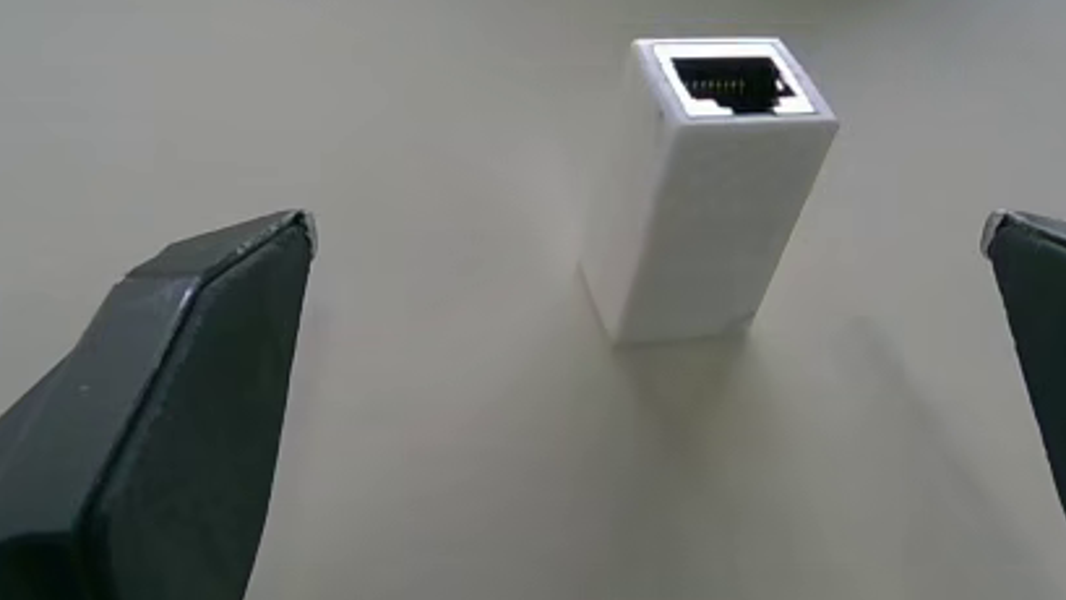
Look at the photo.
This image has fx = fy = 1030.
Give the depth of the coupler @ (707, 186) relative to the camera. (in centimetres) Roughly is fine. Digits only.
12

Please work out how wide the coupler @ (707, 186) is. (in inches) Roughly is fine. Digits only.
1

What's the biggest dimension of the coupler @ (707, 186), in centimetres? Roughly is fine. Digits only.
4

